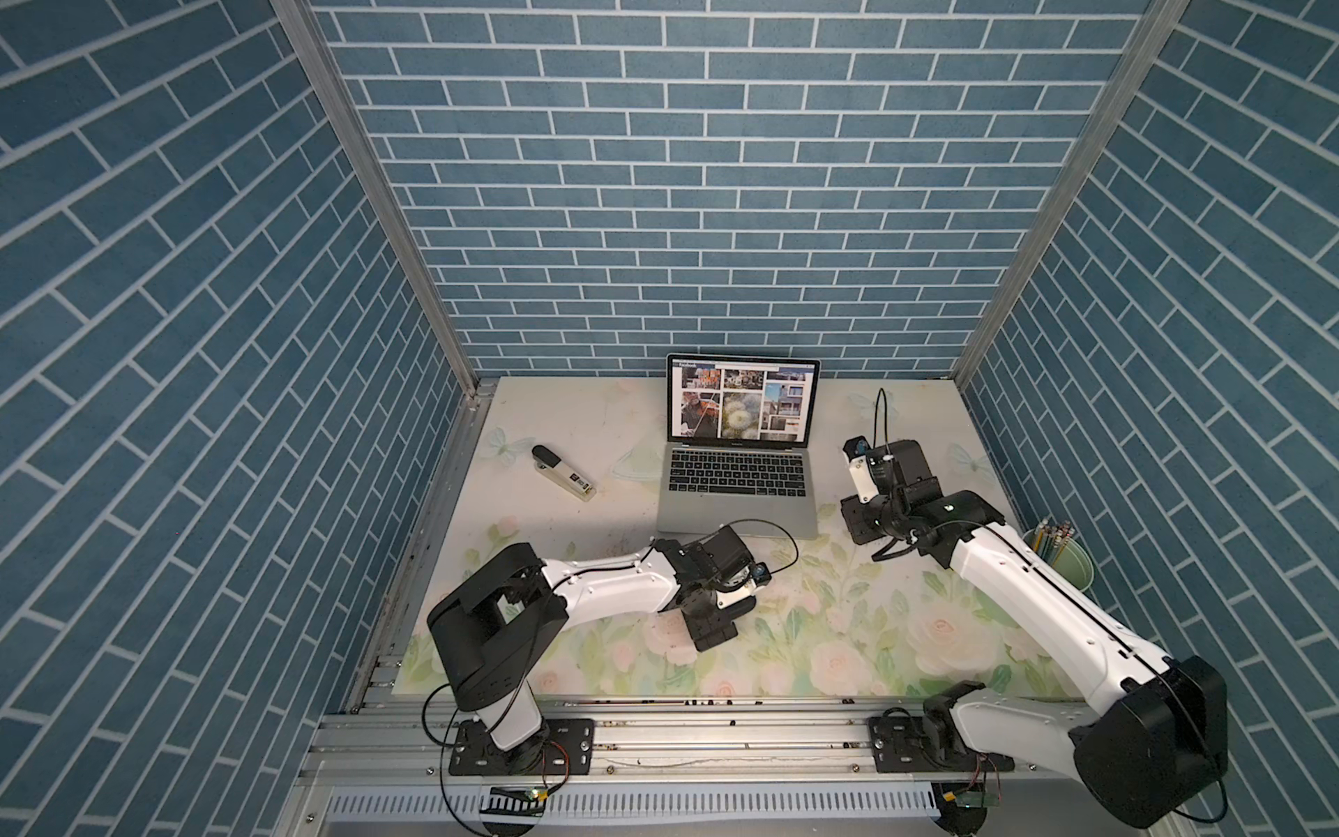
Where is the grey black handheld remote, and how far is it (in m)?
(547, 462), 1.023 m
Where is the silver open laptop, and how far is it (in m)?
(763, 406), 1.047 m
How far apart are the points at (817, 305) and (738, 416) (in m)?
0.297
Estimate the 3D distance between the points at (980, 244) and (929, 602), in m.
0.686
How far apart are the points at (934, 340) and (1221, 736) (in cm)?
90.1
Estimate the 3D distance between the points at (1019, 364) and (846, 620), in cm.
63.7
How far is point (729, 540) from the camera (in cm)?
70.4
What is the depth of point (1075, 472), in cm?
89.4
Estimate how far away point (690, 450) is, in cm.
109.4
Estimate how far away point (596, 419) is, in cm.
115.9
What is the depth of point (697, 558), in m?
0.697
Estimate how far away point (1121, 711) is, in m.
0.397
